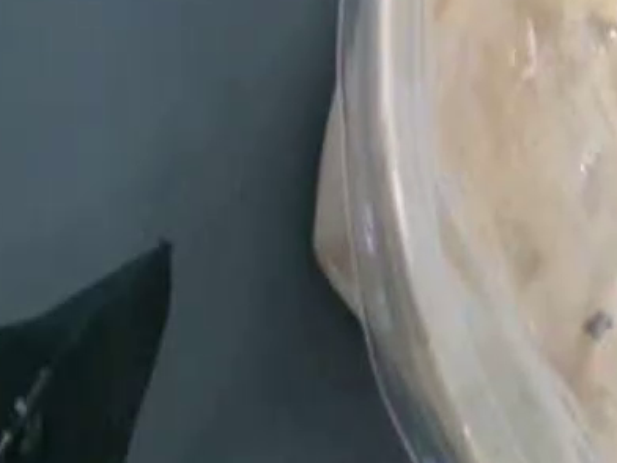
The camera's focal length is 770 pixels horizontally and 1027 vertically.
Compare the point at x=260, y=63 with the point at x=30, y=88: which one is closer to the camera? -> the point at x=30, y=88
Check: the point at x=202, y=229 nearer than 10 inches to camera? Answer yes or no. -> yes
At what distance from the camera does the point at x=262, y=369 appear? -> 6.2 inches
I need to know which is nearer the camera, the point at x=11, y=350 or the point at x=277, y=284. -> the point at x=11, y=350
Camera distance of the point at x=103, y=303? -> 4.2 inches
